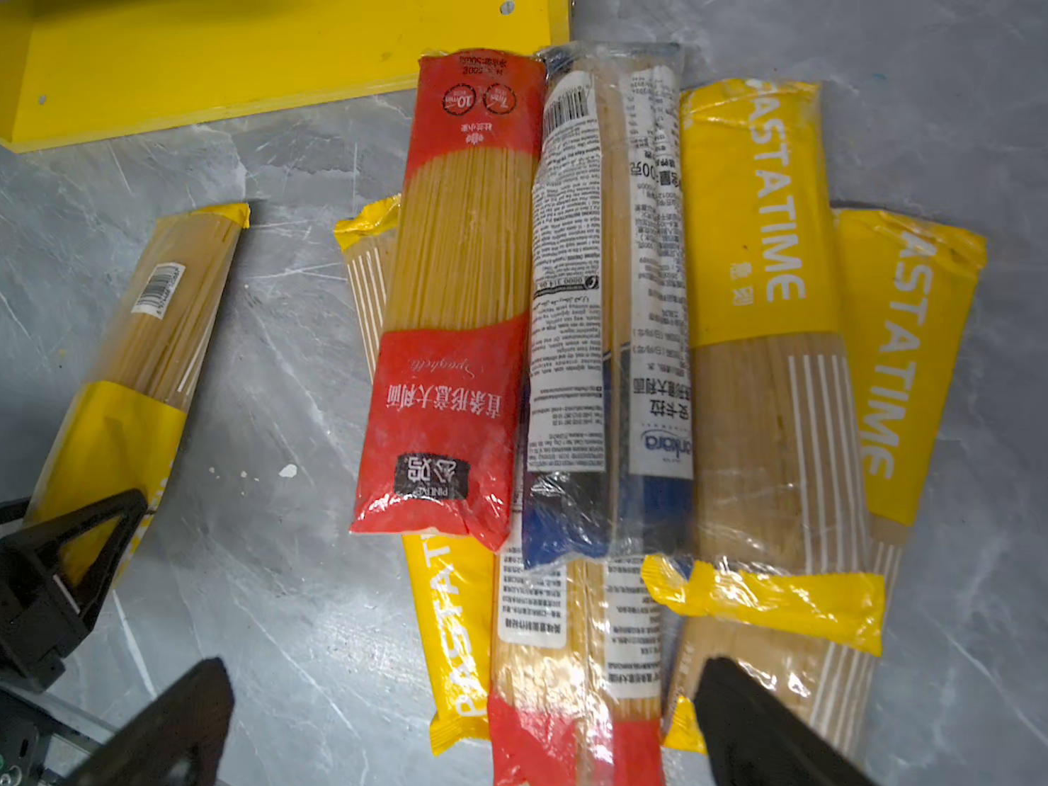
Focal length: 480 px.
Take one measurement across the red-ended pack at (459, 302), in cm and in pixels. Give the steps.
Actual size ≈ 27.6 cm
Edges: (429, 530), (493, 51)
Size in the image = √((493 − 429)² + (530 − 51)²) = 483 px
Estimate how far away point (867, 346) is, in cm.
22.5
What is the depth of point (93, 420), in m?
0.298
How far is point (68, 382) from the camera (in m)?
0.392
